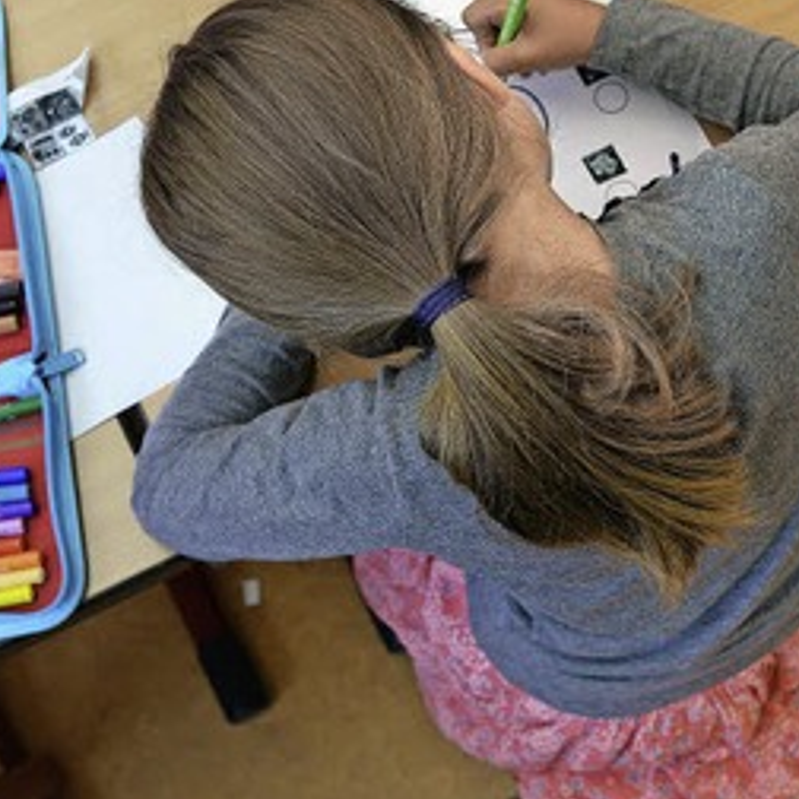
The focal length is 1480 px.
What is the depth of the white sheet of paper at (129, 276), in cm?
108.6
